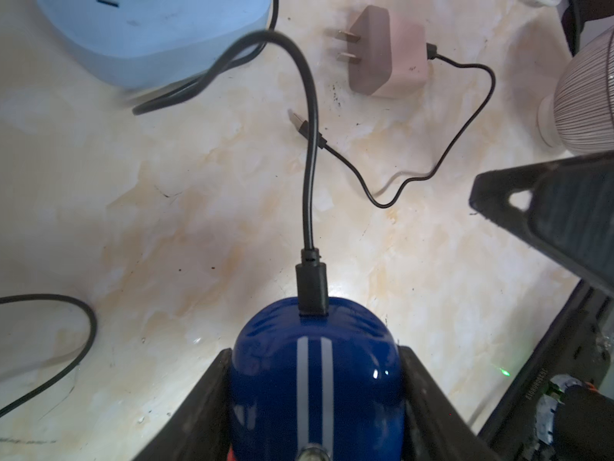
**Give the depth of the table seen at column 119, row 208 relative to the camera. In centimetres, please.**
12.7 cm

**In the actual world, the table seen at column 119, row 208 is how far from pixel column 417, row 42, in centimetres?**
19.9 cm

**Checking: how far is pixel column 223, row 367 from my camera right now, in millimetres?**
79 mm

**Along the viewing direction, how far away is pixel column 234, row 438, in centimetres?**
7.5 cm

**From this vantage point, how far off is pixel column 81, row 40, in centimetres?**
9.8 cm

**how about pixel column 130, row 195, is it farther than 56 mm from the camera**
yep

